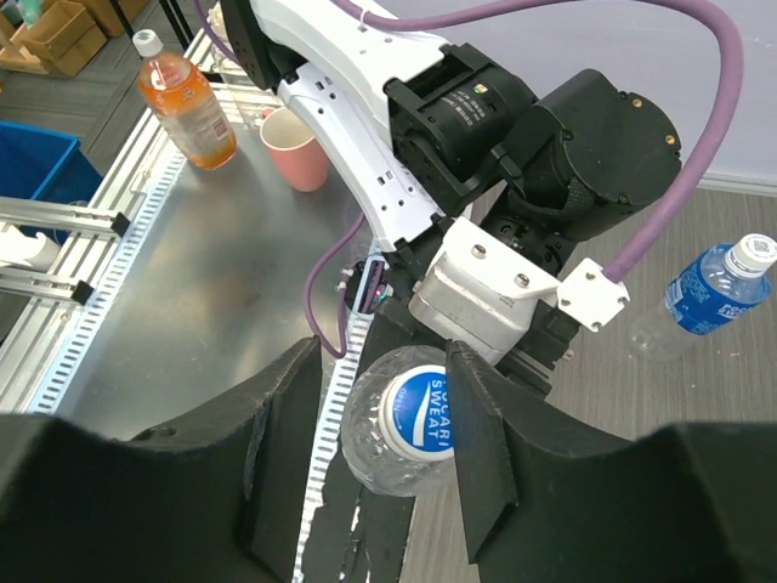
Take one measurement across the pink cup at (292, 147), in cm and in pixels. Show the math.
Physical size ≈ 12.0 cm
Endpoints: (270, 113), (318, 187)
Apparent size = √((318 - 270)² + (187 - 113)²) = 88 px
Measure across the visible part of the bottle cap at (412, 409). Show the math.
Physical size ≈ 2.8 cm
Endpoints: (408, 370), (419, 461)
Apparent size = √((419 - 408)² + (461 - 370)²) = 92 px
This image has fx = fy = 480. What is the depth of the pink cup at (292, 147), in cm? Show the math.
Depth = focal length · physical size / apparent size = 480 · 12.0 / 88 = 65.5 cm
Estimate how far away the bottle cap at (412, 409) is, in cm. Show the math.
Depth = focal length · physical size / apparent size = 480 · 2.8 / 92 = 14.6 cm
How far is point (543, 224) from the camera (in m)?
0.244
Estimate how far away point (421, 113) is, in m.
0.278
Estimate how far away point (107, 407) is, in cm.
59.4
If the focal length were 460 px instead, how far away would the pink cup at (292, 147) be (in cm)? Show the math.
Depth = focal length · physical size / apparent size = 460 · 12.0 / 88 = 62.7 cm
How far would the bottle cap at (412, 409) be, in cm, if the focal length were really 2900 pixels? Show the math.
Depth = focal length · physical size / apparent size = 2900 · 2.8 / 92 = 88.3 cm
